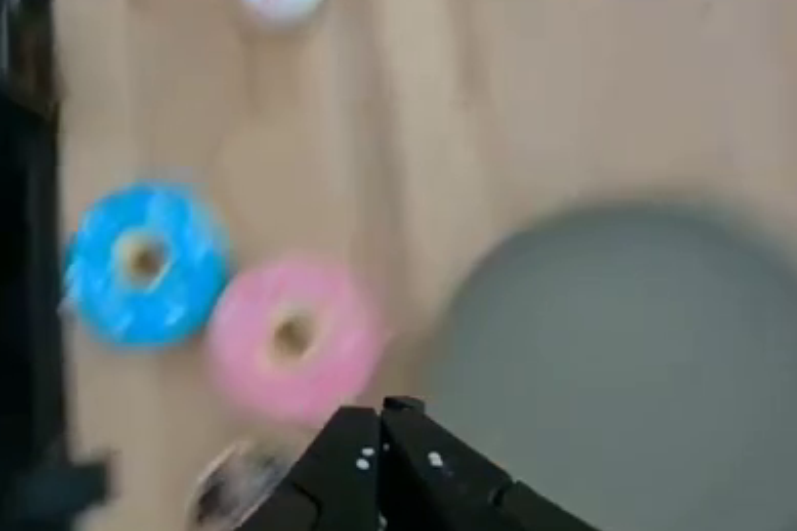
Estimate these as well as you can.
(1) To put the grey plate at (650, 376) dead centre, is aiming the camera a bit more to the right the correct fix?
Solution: yes
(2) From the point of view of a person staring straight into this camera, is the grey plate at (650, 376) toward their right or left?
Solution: left
